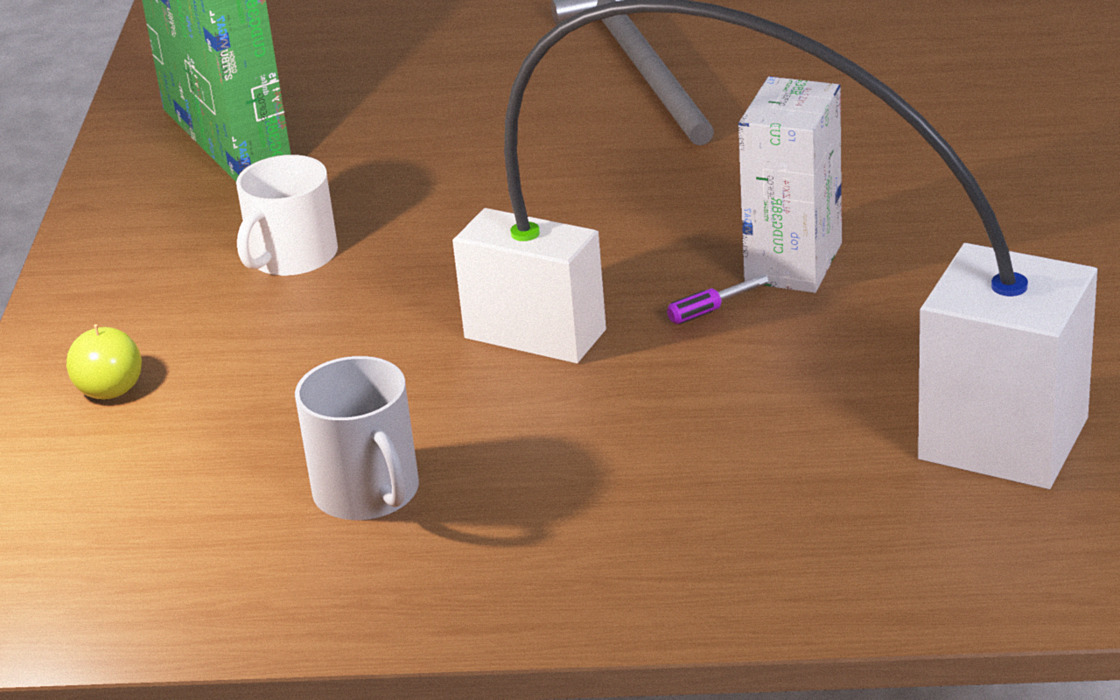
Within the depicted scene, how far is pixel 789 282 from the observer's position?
6.703 ft

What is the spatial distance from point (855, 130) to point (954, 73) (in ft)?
0.497

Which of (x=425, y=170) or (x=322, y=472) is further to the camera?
(x=425, y=170)

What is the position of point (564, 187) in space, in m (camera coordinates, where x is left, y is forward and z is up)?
(-0.005, 2.225, 0.155)

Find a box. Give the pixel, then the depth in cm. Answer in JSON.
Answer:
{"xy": [791, 182], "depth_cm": 198.4}

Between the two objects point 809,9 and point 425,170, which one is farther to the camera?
point 809,9

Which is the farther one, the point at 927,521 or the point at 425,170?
the point at 425,170

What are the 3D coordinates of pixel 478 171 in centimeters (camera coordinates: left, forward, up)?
(8.0, 226.3, 17.3)

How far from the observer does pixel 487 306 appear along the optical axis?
1988 mm

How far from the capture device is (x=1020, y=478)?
70.61 inches

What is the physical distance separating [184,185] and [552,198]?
0.370 meters

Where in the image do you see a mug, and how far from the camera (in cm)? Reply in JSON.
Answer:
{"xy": [285, 215], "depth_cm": 209.7}

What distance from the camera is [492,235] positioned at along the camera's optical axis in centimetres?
196.3

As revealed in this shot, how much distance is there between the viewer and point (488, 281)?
197.2 centimetres

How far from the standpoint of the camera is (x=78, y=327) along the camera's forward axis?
2.086 meters

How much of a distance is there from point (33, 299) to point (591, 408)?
21.93 inches

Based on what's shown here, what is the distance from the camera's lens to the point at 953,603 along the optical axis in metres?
1.689

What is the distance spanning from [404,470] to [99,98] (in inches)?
32.03

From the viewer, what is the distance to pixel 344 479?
1.802 meters
